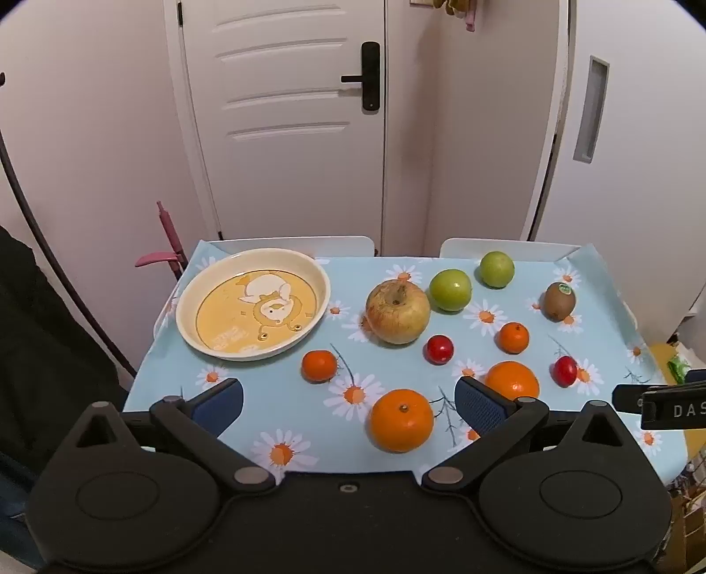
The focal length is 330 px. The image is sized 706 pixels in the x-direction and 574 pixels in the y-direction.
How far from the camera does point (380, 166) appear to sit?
1.249 m

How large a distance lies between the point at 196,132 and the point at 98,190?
586 millimetres

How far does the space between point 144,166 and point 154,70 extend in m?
0.383

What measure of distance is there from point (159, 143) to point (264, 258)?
91.8 centimetres

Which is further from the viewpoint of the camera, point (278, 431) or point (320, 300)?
point (320, 300)

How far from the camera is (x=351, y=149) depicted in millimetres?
1203

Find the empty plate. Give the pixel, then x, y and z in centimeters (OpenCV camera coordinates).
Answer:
[194, 327], at (-19.8, 2.8, 39.1)

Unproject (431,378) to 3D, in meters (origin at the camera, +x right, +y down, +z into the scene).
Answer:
(0.090, 0.079, 0.348)

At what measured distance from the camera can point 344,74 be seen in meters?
0.991

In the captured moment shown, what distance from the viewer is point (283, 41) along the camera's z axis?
2.929 ft

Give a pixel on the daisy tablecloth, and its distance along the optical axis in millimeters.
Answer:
(274, 389), 342 millimeters

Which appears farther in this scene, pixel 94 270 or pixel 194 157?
pixel 194 157

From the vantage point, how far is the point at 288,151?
120.8cm

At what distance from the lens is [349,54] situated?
0.937 metres

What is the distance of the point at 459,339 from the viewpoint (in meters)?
0.388

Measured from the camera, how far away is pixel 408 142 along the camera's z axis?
1.174 metres

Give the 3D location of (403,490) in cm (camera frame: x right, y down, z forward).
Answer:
(1.1, 3.6, 5.7)

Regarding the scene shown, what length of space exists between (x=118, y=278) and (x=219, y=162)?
673 millimetres

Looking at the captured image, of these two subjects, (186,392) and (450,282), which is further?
(450,282)
